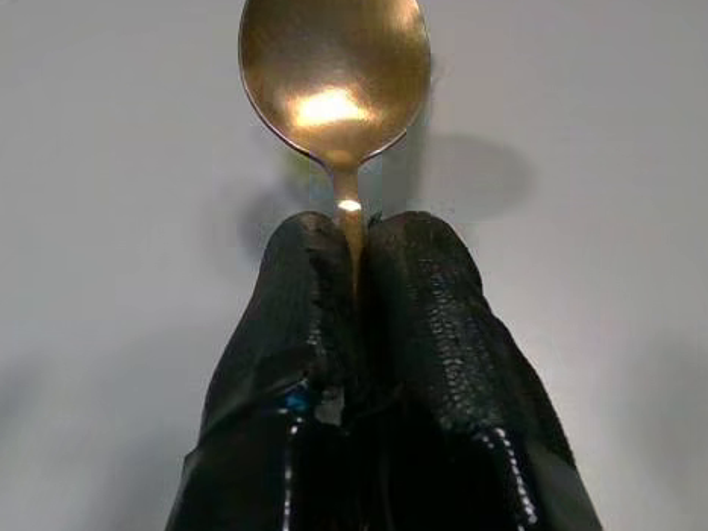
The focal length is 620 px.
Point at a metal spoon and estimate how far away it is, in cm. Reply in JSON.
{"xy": [334, 50], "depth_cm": 12.9}
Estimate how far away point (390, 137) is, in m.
0.129
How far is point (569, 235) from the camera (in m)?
0.293
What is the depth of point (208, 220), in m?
0.315
